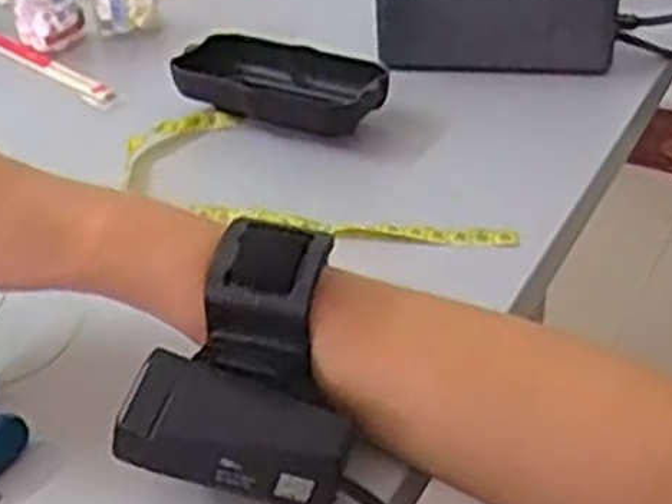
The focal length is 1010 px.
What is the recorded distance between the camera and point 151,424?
0.308 m

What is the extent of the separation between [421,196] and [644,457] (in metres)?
0.271

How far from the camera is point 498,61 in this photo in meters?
0.542

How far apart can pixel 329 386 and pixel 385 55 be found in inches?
11.03

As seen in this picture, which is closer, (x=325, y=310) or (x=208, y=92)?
(x=325, y=310)

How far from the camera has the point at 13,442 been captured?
350mm

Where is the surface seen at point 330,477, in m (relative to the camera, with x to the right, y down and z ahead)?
(-0.001, 0.069, 0.307)

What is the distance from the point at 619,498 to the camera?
0.308 metres

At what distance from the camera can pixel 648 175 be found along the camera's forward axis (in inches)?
56.50

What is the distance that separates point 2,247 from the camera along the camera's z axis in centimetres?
33.1

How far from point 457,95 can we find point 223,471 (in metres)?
0.287

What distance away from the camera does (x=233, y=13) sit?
650 millimetres

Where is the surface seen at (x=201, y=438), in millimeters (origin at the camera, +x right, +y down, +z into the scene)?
(-40, 57, 306)

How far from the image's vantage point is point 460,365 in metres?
0.318

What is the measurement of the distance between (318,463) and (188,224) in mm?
91

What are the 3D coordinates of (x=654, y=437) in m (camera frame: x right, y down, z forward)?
(0.098, 0.057, 0.304)

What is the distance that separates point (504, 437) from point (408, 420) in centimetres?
3.1

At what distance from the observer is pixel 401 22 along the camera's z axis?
21.45 inches

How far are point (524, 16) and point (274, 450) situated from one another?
0.301m

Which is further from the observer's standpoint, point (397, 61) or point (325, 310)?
point (397, 61)
